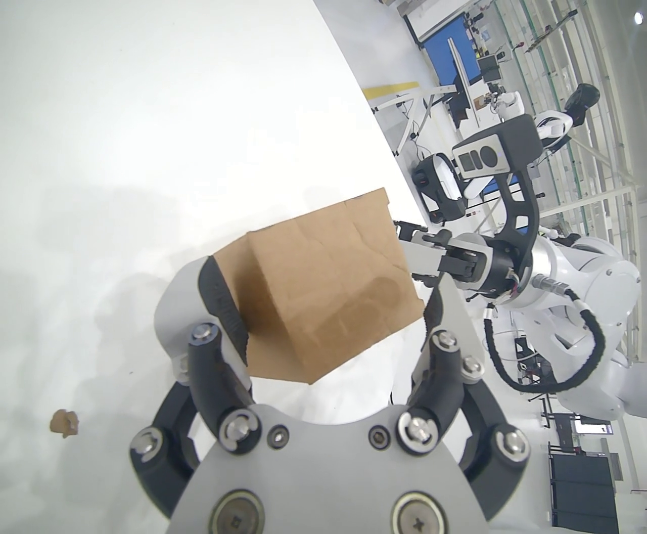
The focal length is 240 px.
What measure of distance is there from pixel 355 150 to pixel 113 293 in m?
0.365

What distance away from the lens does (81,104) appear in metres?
0.133

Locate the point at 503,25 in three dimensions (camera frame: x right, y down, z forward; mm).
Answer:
(3023, -4218, 3748)

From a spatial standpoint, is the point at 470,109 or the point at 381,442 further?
the point at 470,109

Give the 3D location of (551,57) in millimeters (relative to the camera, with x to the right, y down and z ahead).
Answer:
(3837, -3633, 3668)

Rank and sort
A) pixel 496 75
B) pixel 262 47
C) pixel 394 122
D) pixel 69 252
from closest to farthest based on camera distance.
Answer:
pixel 69 252
pixel 262 47
pixel 394 122
pixel 496 75

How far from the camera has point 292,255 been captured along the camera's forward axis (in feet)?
0.352

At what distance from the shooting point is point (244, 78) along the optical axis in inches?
9.49

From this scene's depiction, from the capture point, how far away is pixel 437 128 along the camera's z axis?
365.4cm

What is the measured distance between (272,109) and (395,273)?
24.3cm

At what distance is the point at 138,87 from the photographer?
0.160m

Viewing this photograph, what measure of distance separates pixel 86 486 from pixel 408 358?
0.349 metres

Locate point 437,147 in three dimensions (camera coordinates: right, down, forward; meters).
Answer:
(1.527, -1.677, 3.370)

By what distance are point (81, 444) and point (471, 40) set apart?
5931mm

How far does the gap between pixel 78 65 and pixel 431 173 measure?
2464 millimetres

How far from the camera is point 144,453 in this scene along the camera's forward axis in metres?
0.063

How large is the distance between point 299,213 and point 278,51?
0.729ft

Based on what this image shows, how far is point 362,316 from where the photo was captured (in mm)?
118

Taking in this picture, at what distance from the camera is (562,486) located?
12.335ft

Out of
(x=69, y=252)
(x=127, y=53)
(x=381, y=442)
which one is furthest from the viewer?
(x=127, y=53)

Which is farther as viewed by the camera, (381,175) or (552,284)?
(381,175)

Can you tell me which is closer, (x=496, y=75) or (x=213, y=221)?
(x=213, y=221)

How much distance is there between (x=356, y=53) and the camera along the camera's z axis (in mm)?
2235
